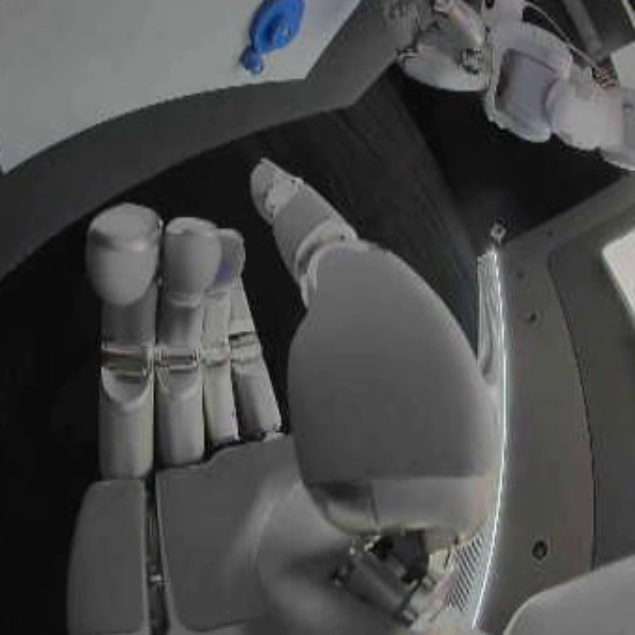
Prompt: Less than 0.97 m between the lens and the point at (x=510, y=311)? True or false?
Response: false

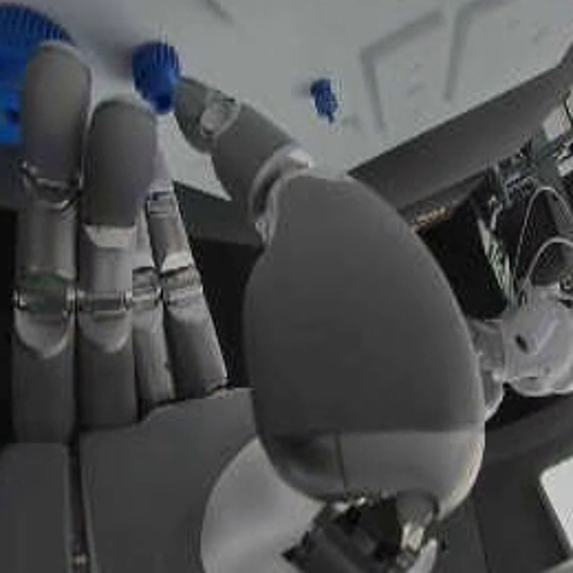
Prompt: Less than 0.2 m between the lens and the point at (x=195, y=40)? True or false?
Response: true

